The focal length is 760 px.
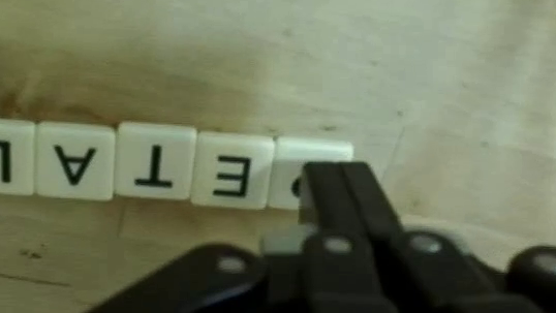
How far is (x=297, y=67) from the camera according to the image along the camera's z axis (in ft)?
0.58

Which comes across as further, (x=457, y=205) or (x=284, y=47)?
(x=457, y=205)

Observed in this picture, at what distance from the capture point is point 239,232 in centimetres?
19.6

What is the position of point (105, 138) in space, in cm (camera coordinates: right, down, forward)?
(-4.0, -0.4, 17.3)

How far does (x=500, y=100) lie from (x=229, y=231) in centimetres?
7.3

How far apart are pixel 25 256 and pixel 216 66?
72 mm

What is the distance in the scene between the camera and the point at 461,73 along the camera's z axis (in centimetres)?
18.2

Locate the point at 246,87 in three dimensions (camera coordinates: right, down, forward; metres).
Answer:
(-0.008, -0.016, 0.177)

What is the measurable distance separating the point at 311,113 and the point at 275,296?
6.8cm

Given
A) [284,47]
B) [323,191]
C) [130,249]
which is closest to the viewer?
[323,191]

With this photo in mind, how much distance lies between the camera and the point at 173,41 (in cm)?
16.9

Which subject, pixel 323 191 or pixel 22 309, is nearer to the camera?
pixel 323 191

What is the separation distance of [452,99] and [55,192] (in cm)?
9.7

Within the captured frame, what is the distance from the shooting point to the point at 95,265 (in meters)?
0.20

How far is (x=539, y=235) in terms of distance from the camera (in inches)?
8.15

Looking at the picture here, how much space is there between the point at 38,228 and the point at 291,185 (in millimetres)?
65

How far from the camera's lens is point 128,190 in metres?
0.18

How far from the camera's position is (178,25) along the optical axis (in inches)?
6.58

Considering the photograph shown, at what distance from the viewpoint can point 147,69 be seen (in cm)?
17.1

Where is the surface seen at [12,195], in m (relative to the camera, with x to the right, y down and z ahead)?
(-0.066, 0.010, 0.183)

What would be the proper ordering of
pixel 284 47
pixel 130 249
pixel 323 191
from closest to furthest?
pixel 323 191, pixel 284 47, pixel 130 249

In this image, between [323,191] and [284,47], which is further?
[284,47]

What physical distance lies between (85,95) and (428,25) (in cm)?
8.0
